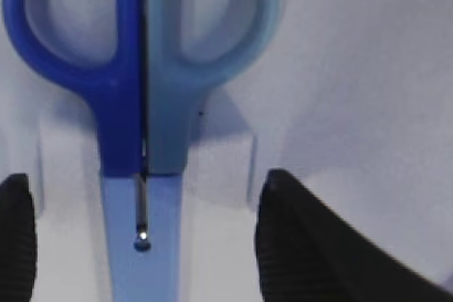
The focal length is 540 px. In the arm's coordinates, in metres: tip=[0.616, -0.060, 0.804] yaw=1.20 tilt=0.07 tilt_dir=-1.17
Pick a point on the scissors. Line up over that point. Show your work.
Scissors: pixel (144, 96)
Where the gripper would land: (143, 186)
Error right in the image ≈ 0.000 m
Error up in the image ≈ 0.022 m
Image right, in the arm's axes = (cos(yaw), sin(yaw)) = (cos(1.20), sin(1.20)) = (0.362, 0.932)
Image up, in the arm's axes = (-sin(yaw), cos(yaw)) = (-0.932, 0.362)
Move = error right × image right + error up × image up = 0.000 × (0.362, 0.932) + 0.022 × (-0.932, 0.362) = (-0.021, 0.008) m
New position = tip + move = (0.616, -0.060) + (-0.021, 0.008) = (0.595, -0.052) m
Distance to move = √((-0.021)² + 0.008²) = 0.022 m
Lined up to begin with (within 0.02 m)? 0.022 ≥ 0.02, so no
